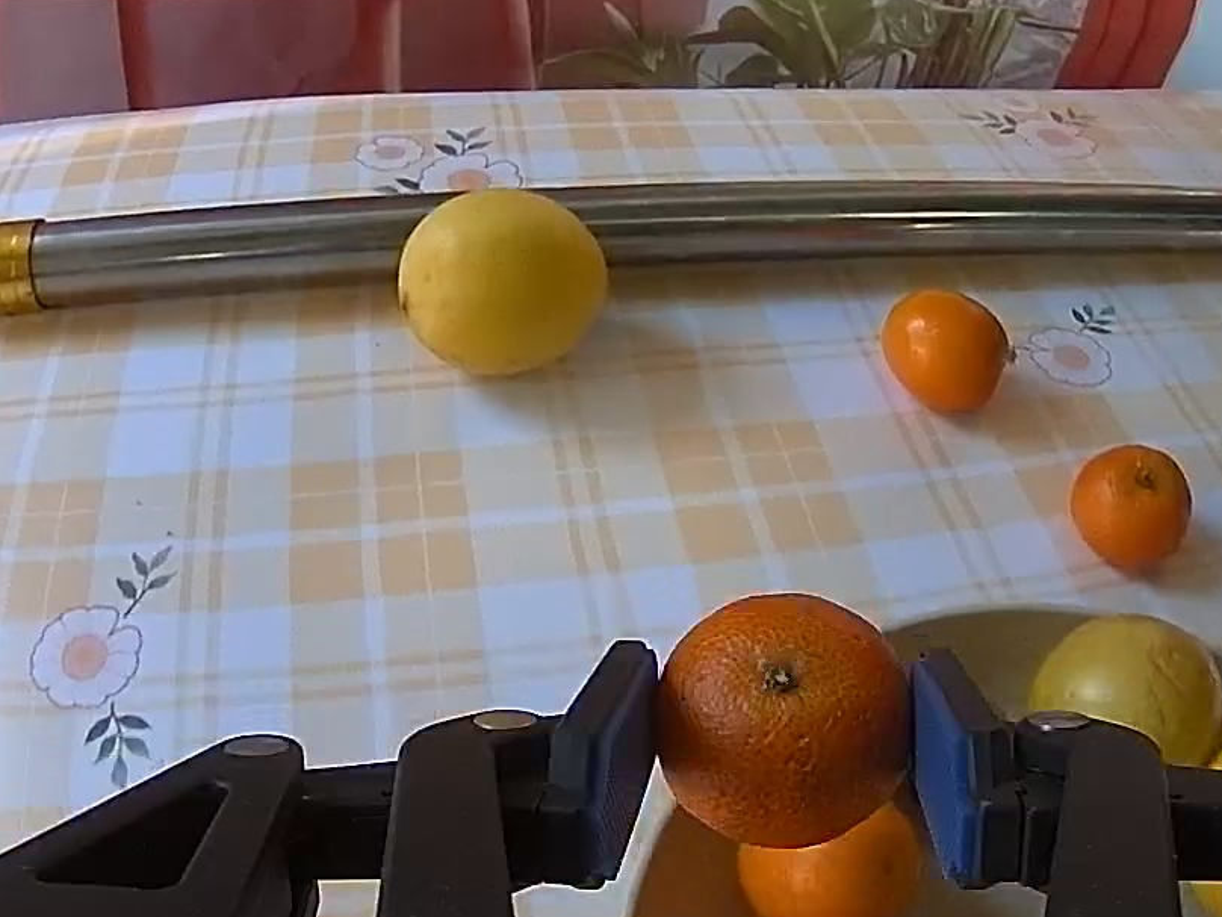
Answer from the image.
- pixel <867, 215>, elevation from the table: 2.2 centimeters
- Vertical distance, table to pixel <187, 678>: 0.0 centimeters
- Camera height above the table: 23.3 centimeters
